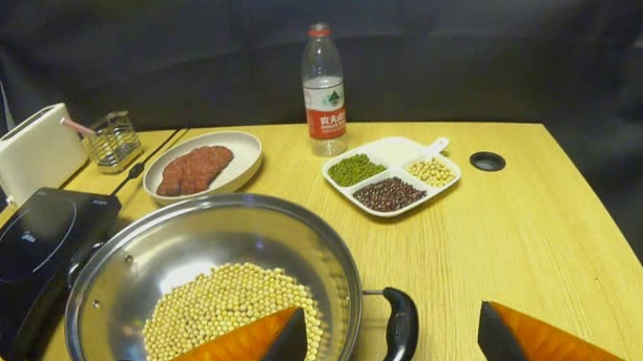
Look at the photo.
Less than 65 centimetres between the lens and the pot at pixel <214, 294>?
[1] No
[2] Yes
[2]
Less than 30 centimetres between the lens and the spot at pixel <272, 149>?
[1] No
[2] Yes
[1]
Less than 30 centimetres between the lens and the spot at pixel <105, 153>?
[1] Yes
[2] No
[2]
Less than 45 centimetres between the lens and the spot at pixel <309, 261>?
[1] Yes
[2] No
[1]
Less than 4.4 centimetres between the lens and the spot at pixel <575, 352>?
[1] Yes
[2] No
[2]
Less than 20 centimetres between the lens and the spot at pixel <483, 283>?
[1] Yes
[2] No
[2]
